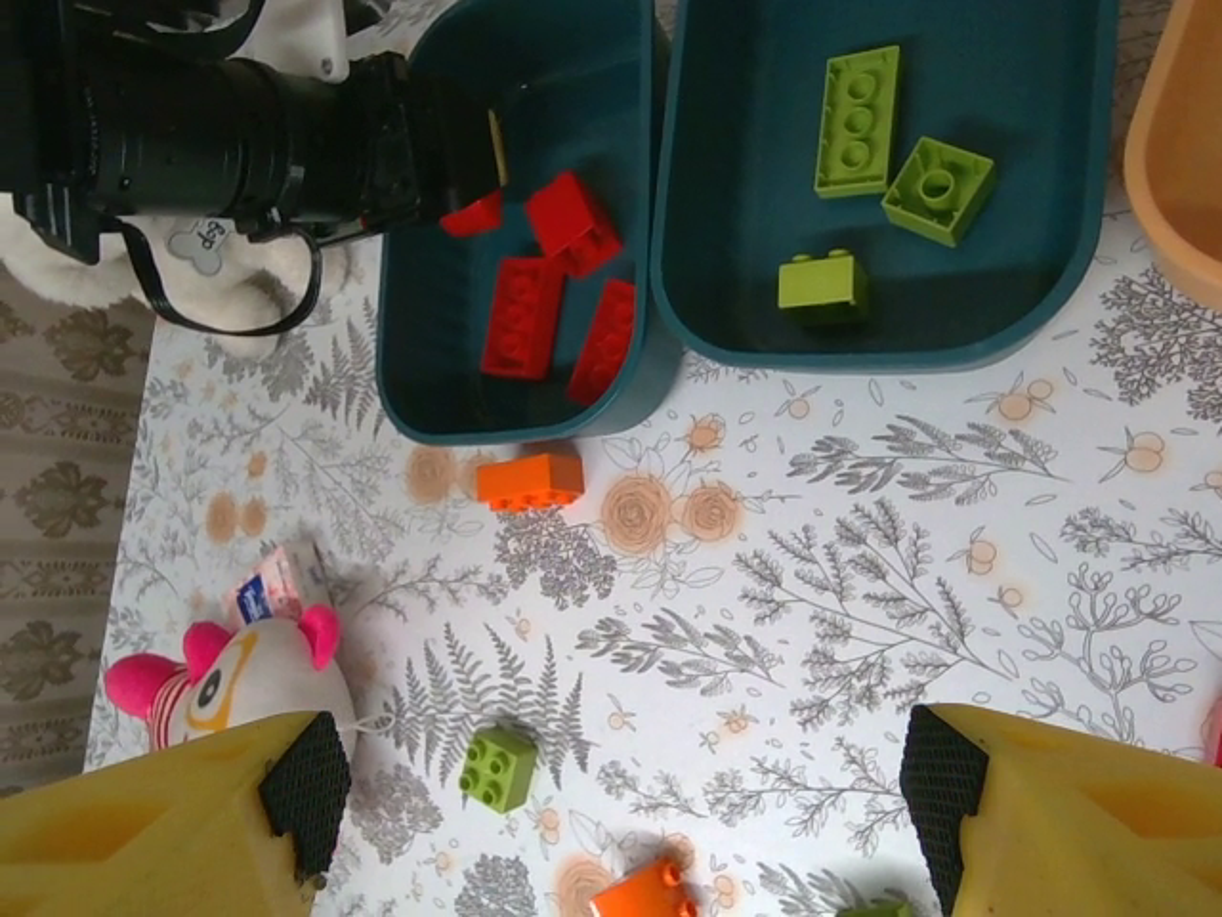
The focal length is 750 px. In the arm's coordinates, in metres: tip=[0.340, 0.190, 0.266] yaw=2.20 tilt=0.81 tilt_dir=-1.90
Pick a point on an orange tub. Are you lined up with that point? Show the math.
Orange tub: pixel (1186, 174)
Where the gripper would land, going straight down: (934, 640)
Error right in the image ≈ 0.106 m
Error up in the image ≈ 0.171 m
Image right, in the arm's axes = (cos(yaw), sin(yaw)) = (cos(2.20), sin(2.20)) = (-0.589, 0.808)
Image up, in the arm's axes = (-sin(yaw), cos(yaw)) = (-0.808, -0.589)
Move = error right × image right + error up × image up = 0.106 × (-0.589, 0.808) + 0.171 × (-0.808, -0.589) = (-0.201, -0.015) m
New position = tip + move = (0.340, 0.190) + (-0.201, -0.015) = (0.139, 0.175) m
Distance to move = √((-0.201)² + (-0.015)²) = 0.202 m
Lined up (within 0.02 m)? 0.202 ≥ 0.02, so no
